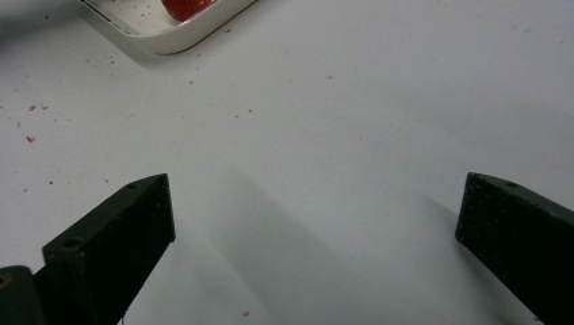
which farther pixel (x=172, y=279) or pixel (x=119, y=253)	pixel (x=172, y=279)
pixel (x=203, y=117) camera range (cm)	15
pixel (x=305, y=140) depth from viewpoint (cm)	13
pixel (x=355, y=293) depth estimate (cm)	9
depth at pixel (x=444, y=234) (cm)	10
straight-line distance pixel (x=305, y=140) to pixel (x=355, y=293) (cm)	6
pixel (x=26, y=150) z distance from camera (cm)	16
